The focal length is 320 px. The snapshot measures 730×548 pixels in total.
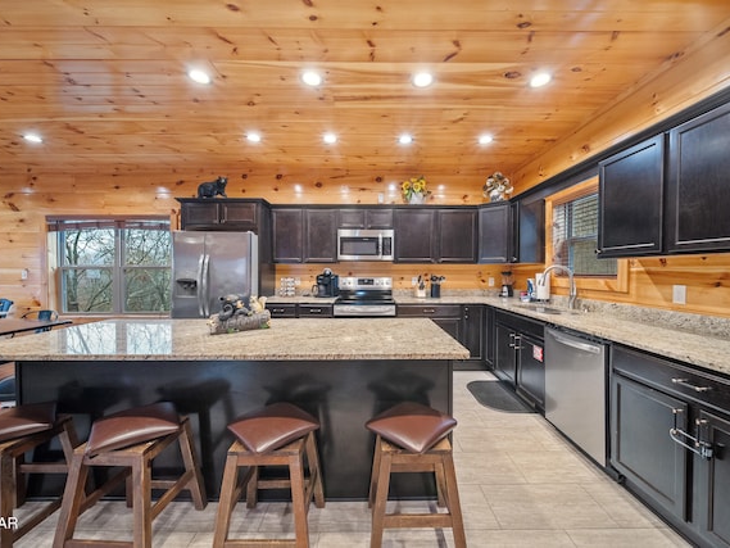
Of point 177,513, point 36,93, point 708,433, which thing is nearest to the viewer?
point 708,433

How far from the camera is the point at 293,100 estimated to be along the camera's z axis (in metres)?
2.66

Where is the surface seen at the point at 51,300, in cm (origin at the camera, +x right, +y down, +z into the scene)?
(-446, 39, 461)

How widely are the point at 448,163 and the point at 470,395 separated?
2.89 m

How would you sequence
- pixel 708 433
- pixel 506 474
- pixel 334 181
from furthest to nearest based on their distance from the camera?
pixel 334 181, pixel 506 474, pixel 708 433

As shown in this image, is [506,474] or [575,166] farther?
[575,166]

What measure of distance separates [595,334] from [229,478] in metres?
2.18

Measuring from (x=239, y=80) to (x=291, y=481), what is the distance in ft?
8.54

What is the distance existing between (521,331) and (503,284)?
1614 millimetres

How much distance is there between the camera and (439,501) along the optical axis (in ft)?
5.56

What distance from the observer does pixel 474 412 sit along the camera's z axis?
2903mm

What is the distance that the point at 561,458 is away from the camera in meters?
2.19

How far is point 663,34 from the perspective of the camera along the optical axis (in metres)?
1.87

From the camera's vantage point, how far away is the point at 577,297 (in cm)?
312

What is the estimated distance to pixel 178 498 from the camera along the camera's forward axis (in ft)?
5.89

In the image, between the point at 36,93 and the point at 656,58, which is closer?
the point at 656,58

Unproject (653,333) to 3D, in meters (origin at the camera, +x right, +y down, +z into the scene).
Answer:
(1.79, 0.37, 1.93)

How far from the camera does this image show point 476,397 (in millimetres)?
3244

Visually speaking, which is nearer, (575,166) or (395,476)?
(395,476)

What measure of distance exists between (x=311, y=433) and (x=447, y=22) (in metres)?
2.33

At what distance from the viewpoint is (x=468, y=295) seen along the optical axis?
14.9 feet

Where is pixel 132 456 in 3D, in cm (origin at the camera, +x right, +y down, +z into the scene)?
(-94, 74, 130)

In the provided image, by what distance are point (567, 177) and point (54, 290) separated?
21.7 feet
